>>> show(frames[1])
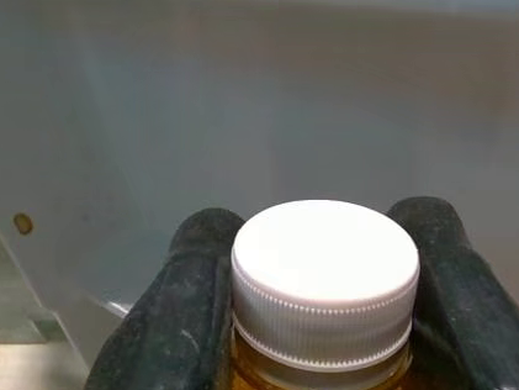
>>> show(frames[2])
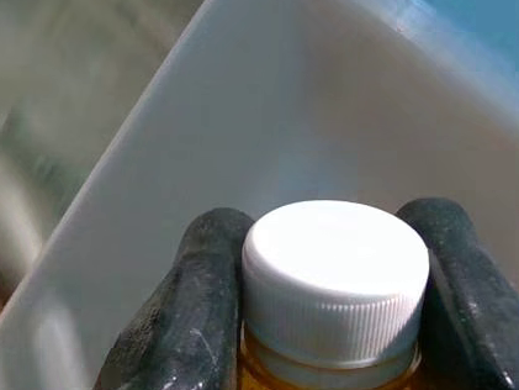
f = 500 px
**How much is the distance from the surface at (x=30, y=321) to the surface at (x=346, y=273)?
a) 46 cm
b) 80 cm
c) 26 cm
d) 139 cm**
c

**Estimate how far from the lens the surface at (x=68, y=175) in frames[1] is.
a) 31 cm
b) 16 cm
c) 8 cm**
a

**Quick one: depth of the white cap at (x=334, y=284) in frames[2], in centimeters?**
7 cm

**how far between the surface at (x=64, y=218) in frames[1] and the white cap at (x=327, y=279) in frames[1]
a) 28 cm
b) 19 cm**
a

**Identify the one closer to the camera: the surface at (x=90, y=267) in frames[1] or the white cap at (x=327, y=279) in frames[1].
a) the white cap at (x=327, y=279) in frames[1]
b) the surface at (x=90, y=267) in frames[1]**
a

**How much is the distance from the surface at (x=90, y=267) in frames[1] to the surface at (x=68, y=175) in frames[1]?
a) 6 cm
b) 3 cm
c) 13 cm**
a

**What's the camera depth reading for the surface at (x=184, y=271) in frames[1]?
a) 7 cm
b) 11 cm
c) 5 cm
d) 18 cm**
a

